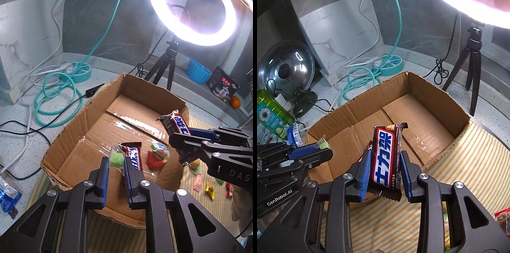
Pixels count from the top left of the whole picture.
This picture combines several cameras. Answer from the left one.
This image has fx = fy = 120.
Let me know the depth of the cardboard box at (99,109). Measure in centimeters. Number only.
22.4

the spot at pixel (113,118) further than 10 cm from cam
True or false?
true

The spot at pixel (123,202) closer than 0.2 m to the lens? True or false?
true

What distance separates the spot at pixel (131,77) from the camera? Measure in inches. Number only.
10.3

